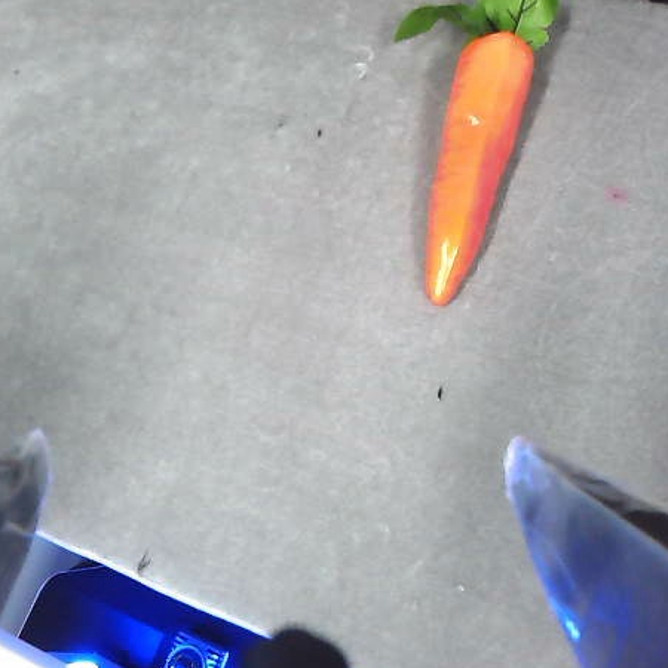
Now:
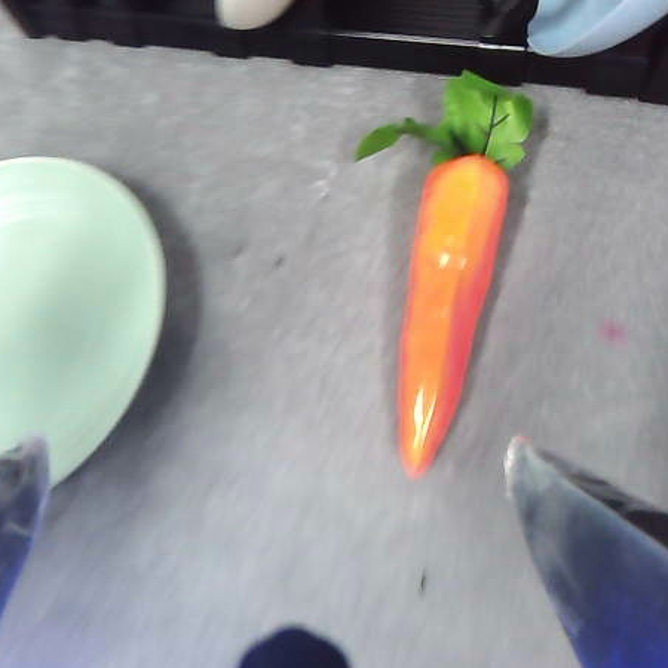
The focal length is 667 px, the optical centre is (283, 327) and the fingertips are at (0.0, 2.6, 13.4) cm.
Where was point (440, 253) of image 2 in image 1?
[470, 118]
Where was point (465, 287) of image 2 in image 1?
[491, 148]
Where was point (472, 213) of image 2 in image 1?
[501, 82]
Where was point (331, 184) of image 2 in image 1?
[369, 66]
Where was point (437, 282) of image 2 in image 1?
[466, 143]
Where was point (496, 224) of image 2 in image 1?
[521, 95]
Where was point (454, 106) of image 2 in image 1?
out of view
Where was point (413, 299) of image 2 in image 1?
[443, 157]
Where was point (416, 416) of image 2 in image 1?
[441, 256]
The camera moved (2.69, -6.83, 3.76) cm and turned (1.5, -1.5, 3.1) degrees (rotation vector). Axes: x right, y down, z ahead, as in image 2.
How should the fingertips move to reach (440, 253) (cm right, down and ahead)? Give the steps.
Match in image 1: (470, 118)
Lens distortion: small
Without the rotation = (470, 118) rotated by (-1.5, 1.5, -3.1) degrees = (476, 125)
Shift in y = 125 − 253 = -128 px
Pixels from centre = 125 − 327 = -202 px
Depth = (focal length × move down − pixels from centre × move ahead) / shift = (667 × (-6.83) − (-202) × 3.76) / (-128) = (-4555.61 − (-759.52)) / (-128) = -3796.09 / (-128) = 29.7 cm
Right of the camera = (x − centre x) × depth / focal length = (440 − 283) × 29.7 / 667 = 7.0 cm
Down from the camera = (y − centre y) × depth / focal length = (253 − 327) × 29.7 / 667 = -3.3 cm
From the fingertips = (right, down, depth) − fingertips = (7.0, -3.3, 29.7) − (0.0, 2.6, 13.4) = (7.0, -5.9, 16.3) cm
Would closing now pinch that exact spot? no
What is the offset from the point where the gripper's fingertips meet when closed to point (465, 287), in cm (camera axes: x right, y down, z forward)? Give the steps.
Match in image 1: (491, 148)
Lens distortion: small
Without the rotation = (491, 148) rotated by (-1.5, 1.5, -3.1) degrees = (499, 154)
Shift in y = 154 − 287 = -133 px
Pixels from centre = 154 − 327 = -173 px
Depth = (focal length × move down − pixels from centre × move ahead) / shift = (667 × (-6.83) − (-173) × 3.76) / (-133) = (-4555.61 − (-650.48)) / (-133) = -3905.13 / (-133) = 29.4 cm
Right of the camera = (x − centre x) × depth / focal length = (465 − 283) × 29.4 / 667 = 8.0 cm
Down from the camera = (y − centre y) × depth / focal length = (287 − 327) × 29.4 / 667 = -1.8 cm
From the fingertips = (right, down, depth) − fingertips = (8.0, -1.8, 29.4) − (0.0, 2.6, 13.4) = (8.0, -4.4, 16.0) cm
Would closing now pinch that exact spot? no
